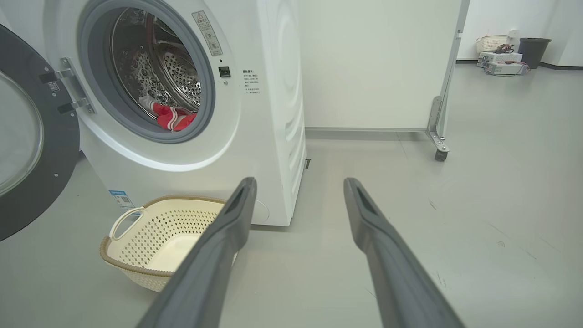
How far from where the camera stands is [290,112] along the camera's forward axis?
0.68 m

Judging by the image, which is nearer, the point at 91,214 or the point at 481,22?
the point at 91,214

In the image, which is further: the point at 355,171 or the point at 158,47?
the point at 355,171

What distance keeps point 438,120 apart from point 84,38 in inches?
51.35

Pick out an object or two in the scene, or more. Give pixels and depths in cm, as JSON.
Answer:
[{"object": "clothes", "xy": [173, 119], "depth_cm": 63.9}]

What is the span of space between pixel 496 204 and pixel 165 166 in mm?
1080

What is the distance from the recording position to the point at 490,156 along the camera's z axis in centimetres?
96.8

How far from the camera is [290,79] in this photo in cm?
66.8

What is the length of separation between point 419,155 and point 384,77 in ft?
1.29

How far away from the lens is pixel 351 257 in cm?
61.9

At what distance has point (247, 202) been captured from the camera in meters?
0.10

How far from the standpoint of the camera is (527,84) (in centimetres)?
188.6

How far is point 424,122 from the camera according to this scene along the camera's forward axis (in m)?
1.06

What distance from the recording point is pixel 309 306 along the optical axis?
516 mm

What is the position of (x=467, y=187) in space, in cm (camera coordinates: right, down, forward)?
(67.4, 3.4, 81.5)

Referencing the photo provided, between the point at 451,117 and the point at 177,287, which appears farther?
the point at 451,117

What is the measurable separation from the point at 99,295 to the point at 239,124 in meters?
0.60

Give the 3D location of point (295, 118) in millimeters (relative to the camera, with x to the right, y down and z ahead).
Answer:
(22, -214, 785)
